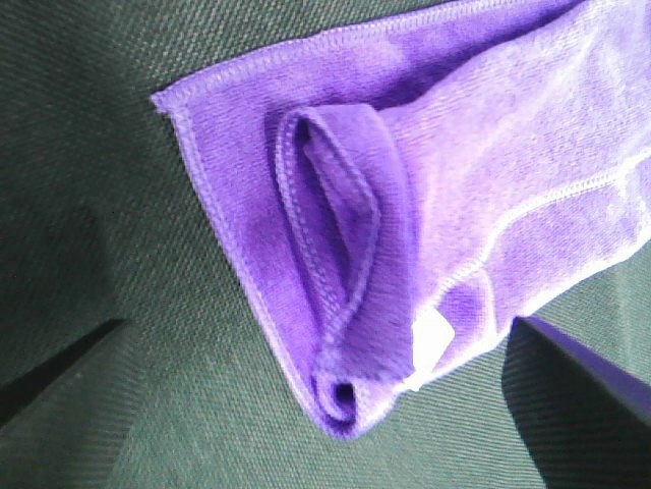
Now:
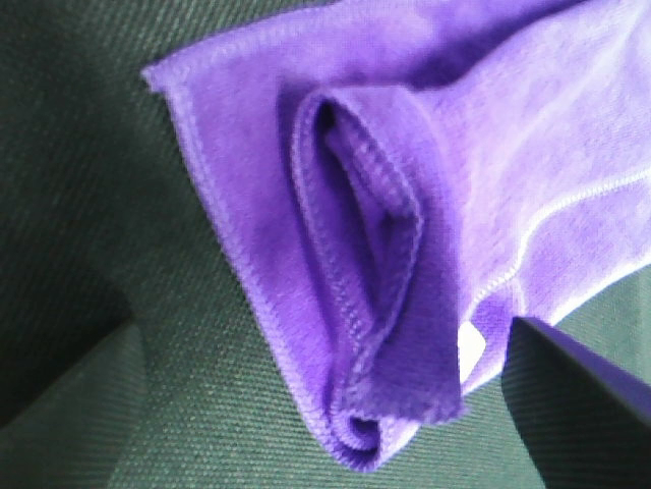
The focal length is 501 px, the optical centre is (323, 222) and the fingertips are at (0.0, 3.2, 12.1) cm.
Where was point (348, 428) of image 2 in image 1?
[333, 401]
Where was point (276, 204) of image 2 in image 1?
[265, 204]
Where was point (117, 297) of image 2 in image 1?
[130, 284]
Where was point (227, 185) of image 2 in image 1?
[222, 189]
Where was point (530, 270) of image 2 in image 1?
[503, 265]
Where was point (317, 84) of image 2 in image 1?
[298, 103]
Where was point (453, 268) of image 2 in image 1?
[406, 253]
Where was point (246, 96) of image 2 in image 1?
[238, 114]
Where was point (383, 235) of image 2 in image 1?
[352, 229]
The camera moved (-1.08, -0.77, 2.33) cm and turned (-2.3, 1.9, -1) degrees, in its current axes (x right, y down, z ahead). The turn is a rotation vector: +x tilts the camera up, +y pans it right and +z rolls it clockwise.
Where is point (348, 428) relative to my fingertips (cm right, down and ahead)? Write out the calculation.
Match in image 1: (333, 401)
Lens distortion: small
Corrected for the turn = (333, 401) rotated by (2.3, -1.9, 1) degrees = (313, 379)
Disparity in y = 379 - 428 = -49 px
Pixels from centre = 379 - 222 = 157 px
Depth = (focal length * move down - pixels from centre * move ahead) / disparity = (501 * (-0.77) - 157 * 2.33) / (-49) = (-385.77 - 365.81) / (-49) = -751.58 / (-49) = 15.3 cm
Right of the camera = (x - centre x) * depth / focal length = (348 - 323) * 15.3 / 501 = 0.8 cm
Down from the camera = (y - centre y) * depth / focal length = (428 - 222) * 15.3 / 501 = 6.3 cm
From the fingertips = (right, down, depth) - fingertips = (0.8, 6.3, 15.3) - (0.0, 3.2, 12.1) = (0.8, 3.1, 3.2) cm
If I closed now, would that point be between the fingertips? no
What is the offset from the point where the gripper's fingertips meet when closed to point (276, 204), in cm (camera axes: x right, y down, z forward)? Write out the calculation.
Match in image 1: (265, 204)
Lens distortion: small
Corrected for the turn = (265, 204) rotated by (2.3, -1.9, 1) degrees = (248, 183)
Disparity in x = 248 - 276 = -28 px
Pixels from centre = 248 - 323 = -75 px
Depth = (focal length * move right - pixels from centre * move ahead) / disparity = (501 * (-1.08) - (-75) * 2.33) / (-28) = (-541.08 - (-174.75)) / (-28) = -366.33 / (-28) = 13.1 cm
Right of the camera = (x - centre x) * depth / focal length = (276 - 323) * 13.1 / 501 = -1.2 cm
Down from the camera = (y - centre y) * depth / focal length = (204 - 222) * 13.1 / 501 = -0.5 cm
From the fingertips = (right, down, depth) - fingertips = (-1.2, -0.5, 13.1) - (0.0, 3.2, 12.1) = (-1.2, -3.7, 1.0) cm
If I closed now, would that point be between the fingertips? no
